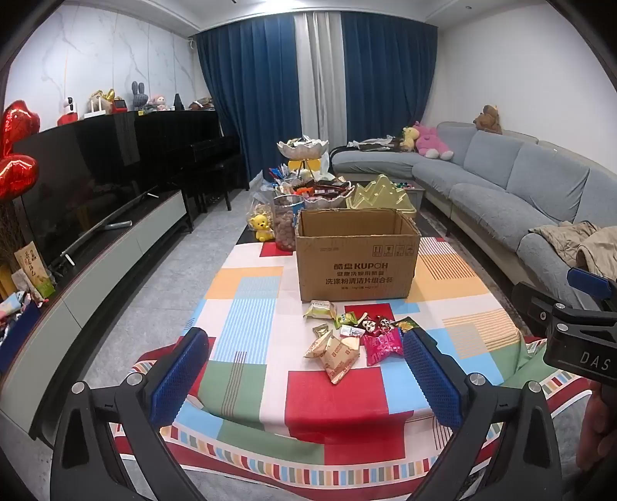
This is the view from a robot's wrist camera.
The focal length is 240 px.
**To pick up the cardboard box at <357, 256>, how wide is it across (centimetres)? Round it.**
Around 23cm.

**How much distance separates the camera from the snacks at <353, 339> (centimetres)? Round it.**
Around 39cm.

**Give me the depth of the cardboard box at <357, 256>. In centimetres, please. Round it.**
Around 42cm.

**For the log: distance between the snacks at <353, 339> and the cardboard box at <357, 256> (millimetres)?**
Around 147mm.

